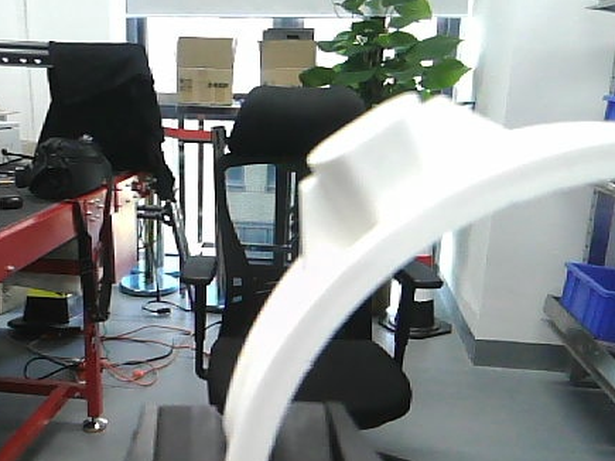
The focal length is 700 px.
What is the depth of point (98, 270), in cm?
208.0
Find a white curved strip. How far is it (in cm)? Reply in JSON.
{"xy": [413, 171], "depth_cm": 8.1}
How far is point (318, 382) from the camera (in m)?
1.708
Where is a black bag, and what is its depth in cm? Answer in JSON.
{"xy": [69, 168], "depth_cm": 193.2}
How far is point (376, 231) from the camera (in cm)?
8.1
